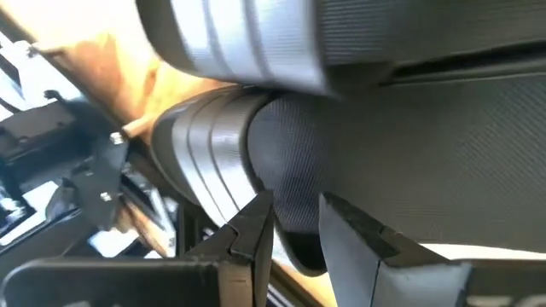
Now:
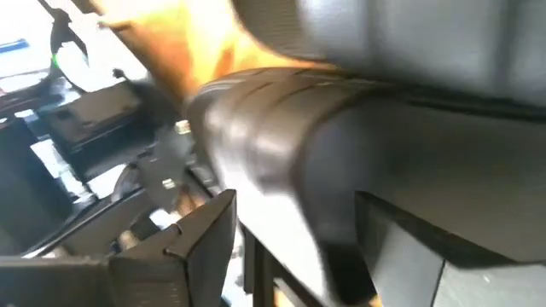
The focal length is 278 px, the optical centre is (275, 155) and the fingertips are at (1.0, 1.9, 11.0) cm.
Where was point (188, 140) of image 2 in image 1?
[123, 149]
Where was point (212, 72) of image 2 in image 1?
[141, 92]
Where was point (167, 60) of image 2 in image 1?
[100, 82]
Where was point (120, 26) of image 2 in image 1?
[52, 52]
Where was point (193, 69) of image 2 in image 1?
[123, 90]
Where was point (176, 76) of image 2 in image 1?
[109, 96]
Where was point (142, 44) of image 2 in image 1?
[75, 69]
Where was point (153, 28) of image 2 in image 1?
[84, 54]
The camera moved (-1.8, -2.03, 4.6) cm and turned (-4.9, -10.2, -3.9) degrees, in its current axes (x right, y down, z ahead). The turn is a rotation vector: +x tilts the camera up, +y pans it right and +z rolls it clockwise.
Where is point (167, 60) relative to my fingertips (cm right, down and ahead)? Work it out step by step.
In image 1: (100, 82)
Lens distortion: small
Without the rotation = (100, 82) rotated by (4.9, 10.2, 3.9) degrees = (165, 54)
Disparity in y = 54 - 60 = -6 px, too small to triangulate
Depth ≈ 20.3 cm
Right of the camera ≈ -7.9 cm
Down from the camera ≈ -7.1 cm
From the fingertips = (right, down, depth) - fingertips = (-7.9, -7.1, 20.3) - (1.0, 1.9, 11.0) = (-8.9, -9.0, 9.3) cm
Would closing now pinch that exact spot? no
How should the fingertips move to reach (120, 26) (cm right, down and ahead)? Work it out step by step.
In image 1: (52, 52)
Lens distortion: small, but the parallax is too slight for a reliable depth
Depth ≈ 20.7 cm
Right of the camera ≈ -11.7 cm
Down from the camera ≈ -9.8 cm
From the fingertips = (right, down, depth) - fingertips = (-11.7, -9.8, 20.7) - (1.0, 1.9, 11.0) = (-12.7, -11.7, 9.7) cm
Would closing now pinch that exact spot? no
